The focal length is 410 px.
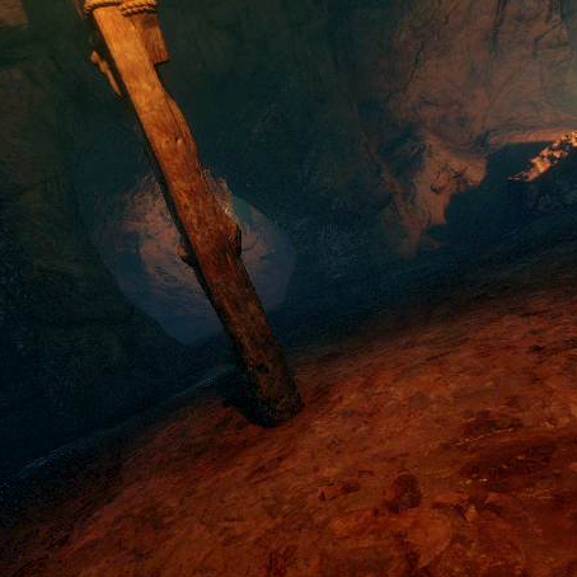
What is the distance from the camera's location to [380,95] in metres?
9.83

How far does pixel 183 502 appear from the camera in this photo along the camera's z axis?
2.09 meters

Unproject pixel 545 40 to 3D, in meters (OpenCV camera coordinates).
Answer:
(6.08, -5.84, 10.27)

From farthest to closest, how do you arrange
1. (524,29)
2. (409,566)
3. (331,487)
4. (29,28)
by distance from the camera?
(524,29)
(29,28)
(331,487)
(409,566)

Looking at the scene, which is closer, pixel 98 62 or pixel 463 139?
pixel 98 62

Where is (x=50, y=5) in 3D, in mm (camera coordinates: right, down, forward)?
(-2748, -3227, 4826)

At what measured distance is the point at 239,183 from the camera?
1124 centimetres

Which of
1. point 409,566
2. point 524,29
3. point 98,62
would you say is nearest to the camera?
point 409,566

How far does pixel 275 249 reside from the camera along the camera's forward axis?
56.6 feet

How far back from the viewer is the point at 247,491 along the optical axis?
1.82 metres

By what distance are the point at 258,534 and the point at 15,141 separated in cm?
638

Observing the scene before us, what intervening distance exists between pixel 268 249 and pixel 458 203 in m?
8.44

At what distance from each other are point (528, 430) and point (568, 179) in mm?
7620

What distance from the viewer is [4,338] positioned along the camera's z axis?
608cm

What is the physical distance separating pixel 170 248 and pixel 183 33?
9417 mm

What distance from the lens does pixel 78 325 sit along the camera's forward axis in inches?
229

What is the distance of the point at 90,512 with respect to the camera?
255 centimetres

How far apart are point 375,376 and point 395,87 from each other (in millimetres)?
9041

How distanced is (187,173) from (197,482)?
192 cm

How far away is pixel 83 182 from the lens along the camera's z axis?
30.6 ft

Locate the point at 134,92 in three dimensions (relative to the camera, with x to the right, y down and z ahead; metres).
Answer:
(-0.97, -1.21, 2.60)

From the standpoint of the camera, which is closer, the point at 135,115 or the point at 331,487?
the point at 331,487

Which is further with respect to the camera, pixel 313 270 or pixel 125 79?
pixel 313 270
